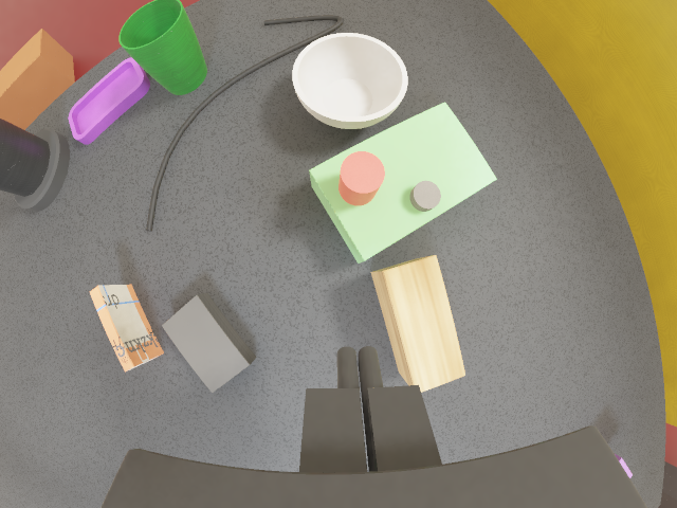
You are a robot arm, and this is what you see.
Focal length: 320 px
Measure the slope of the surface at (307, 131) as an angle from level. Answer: 0 degrees
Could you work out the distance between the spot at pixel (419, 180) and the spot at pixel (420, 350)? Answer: 11.0 centimeters
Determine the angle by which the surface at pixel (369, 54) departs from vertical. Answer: 18 degrees
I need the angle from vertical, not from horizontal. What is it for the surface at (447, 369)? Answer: 90 degrees
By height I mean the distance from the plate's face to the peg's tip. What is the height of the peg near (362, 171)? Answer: 3.1 centimeters
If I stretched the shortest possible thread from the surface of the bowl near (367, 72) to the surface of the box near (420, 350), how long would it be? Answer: 9.9 centimeters
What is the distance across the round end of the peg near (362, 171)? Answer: 2.5 centimeters
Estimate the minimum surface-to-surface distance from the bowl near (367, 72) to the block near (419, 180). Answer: 0.9 centimeters
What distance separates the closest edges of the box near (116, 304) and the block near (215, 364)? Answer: 2.3 centimeters
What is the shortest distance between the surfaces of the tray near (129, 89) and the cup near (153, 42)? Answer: 1.8 centimeters
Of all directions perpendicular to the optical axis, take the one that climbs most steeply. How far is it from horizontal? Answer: 4 degrees
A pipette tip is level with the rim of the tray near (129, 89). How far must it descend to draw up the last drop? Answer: 0.9 centimeters
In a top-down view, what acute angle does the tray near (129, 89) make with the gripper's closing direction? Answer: 36 degrees
